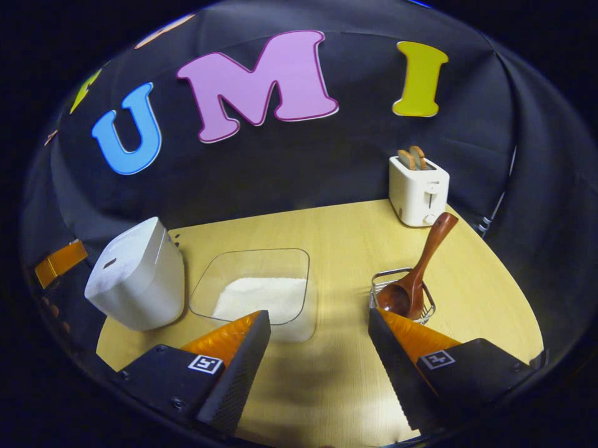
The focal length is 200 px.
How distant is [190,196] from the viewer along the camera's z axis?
1.932ft

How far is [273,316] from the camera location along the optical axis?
0.33m

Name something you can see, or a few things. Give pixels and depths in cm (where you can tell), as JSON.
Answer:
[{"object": "toaster", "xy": [419, 189], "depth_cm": 41.9}, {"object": "wooden spoon", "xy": [417, 270], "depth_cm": 22.9}, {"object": "wire chopstick holder", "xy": [385, 276]}, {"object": "clear rice container", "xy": [251, 292]}]

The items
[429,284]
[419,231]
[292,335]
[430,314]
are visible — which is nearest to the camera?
[430,314]

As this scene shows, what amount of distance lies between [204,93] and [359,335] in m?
0.65

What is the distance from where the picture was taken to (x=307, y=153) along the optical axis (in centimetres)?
52.5

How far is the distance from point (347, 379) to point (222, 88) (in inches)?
26.58

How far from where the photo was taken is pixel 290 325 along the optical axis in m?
0.23

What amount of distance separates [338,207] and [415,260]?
0.34 metres

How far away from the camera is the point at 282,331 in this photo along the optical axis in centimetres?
24.3

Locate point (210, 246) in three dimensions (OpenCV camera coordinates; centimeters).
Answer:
(-29.2, 8.0, 61.0)

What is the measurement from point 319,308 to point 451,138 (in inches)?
26.61

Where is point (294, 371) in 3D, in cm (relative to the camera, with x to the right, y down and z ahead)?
(-1.1, 26.5, 23.7)

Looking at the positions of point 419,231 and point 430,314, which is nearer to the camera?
point 430,314

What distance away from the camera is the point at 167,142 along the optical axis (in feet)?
1.36

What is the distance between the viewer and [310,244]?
0.53m

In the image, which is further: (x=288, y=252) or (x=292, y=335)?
(x=288, y=252)

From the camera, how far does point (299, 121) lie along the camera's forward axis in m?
0.44
